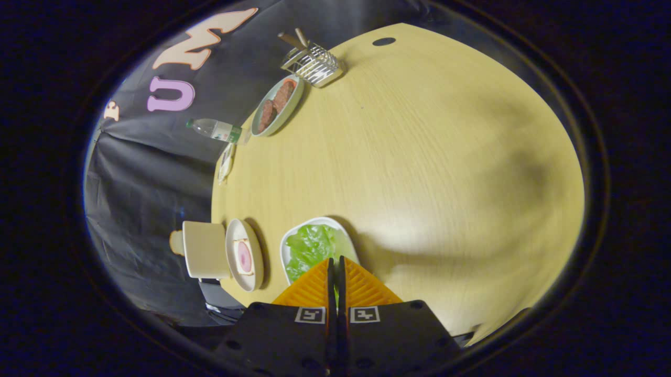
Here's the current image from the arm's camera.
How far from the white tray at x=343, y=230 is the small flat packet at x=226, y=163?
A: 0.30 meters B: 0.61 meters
B
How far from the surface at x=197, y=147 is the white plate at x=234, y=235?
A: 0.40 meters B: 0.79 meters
B
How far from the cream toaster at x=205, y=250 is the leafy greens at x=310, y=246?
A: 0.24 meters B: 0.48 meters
B
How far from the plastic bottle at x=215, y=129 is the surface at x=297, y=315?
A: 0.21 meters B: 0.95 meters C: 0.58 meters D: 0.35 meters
C
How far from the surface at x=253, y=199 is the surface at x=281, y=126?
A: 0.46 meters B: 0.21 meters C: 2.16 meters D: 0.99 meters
B
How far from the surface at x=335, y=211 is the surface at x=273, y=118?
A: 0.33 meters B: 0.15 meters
A
